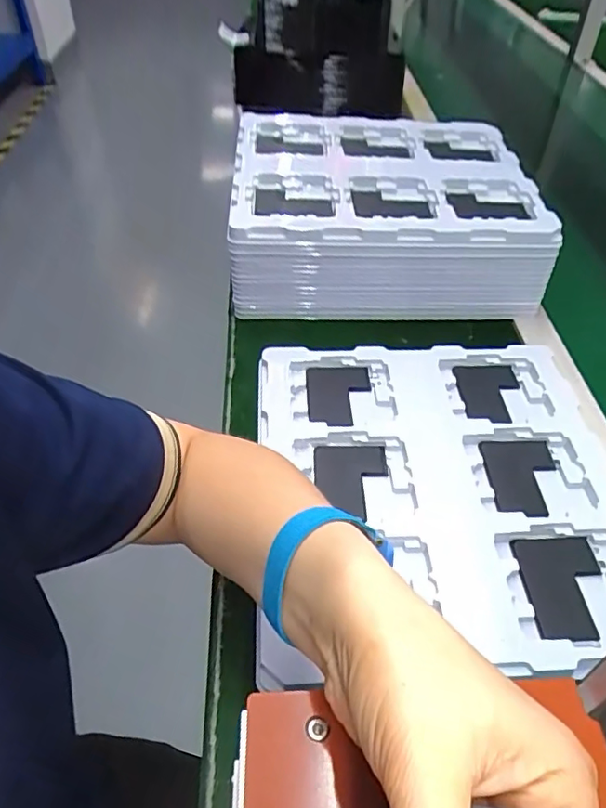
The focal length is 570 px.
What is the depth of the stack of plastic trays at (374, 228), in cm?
64.7
